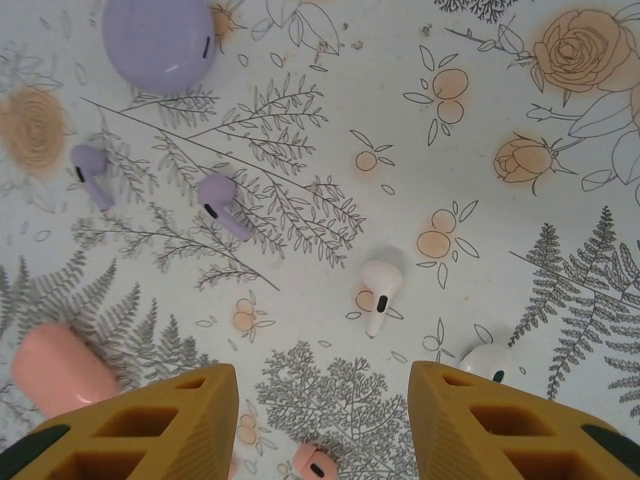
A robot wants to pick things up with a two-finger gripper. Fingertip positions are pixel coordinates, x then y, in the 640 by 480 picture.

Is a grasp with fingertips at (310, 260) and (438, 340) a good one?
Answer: Yes

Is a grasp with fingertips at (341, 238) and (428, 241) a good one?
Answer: No

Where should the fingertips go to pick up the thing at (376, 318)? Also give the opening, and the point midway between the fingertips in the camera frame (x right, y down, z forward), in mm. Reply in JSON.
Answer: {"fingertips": [[339, 296], [430, 301]], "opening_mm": 38, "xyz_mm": [26, 25, 163]}

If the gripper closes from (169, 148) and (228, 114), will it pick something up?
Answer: No

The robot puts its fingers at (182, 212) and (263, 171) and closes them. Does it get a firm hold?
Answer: Yes

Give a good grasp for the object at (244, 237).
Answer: [[197, 223], [259, 196]]

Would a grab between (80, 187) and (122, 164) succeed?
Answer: Yes

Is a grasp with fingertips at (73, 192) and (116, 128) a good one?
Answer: Yes

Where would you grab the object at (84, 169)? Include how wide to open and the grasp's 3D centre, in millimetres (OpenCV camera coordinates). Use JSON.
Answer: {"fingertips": [[78, 186], [123, 163]], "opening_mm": 32, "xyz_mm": [-111, -32, 197]}

